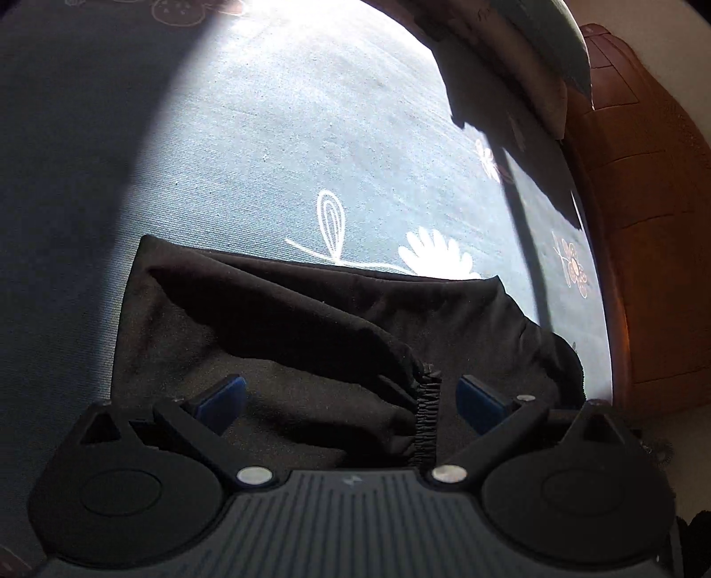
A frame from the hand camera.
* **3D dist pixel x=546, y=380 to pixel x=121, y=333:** 50 centimetres
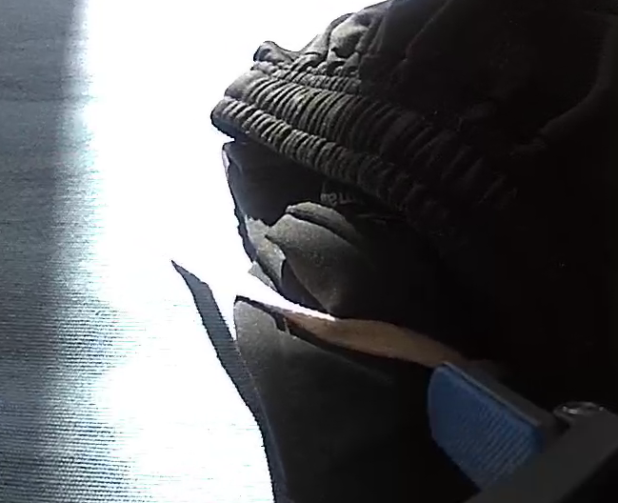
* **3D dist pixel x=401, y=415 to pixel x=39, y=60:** 26 centimetres
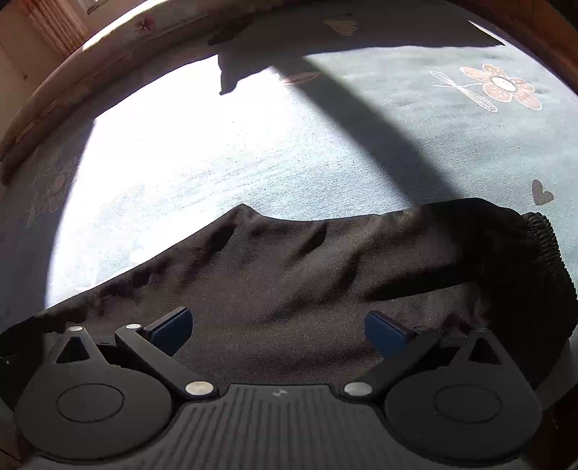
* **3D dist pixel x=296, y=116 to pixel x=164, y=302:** 28 centimetres
